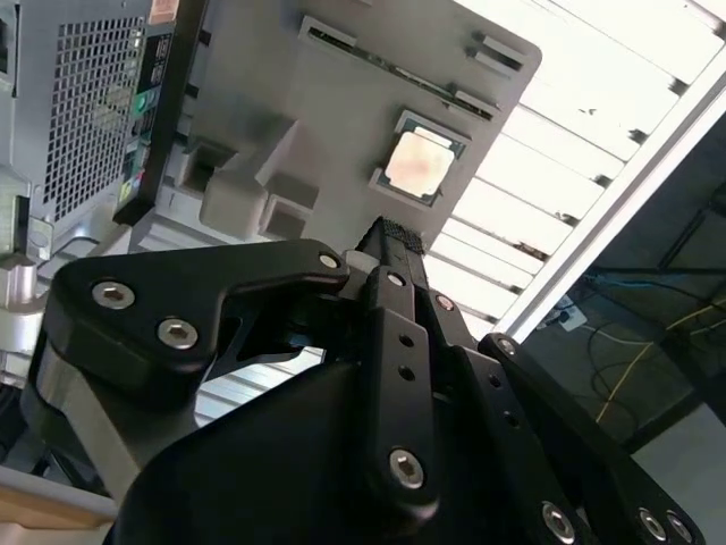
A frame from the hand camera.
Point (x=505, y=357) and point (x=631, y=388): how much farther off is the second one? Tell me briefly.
From the viewpoint, point (x=631, y=388) is farther than point (x=505, y=357) by approximately 146.7 cm.
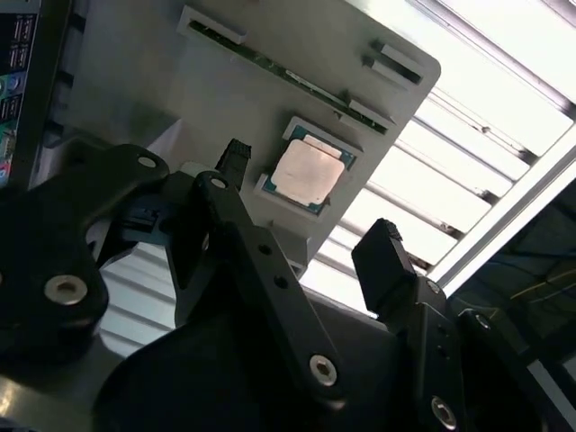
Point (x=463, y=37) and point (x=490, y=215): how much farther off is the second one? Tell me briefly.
From the viewpoint, point (x=490, y=215) is farther than point (x=463, y=37) by approximately 6.3 cm.
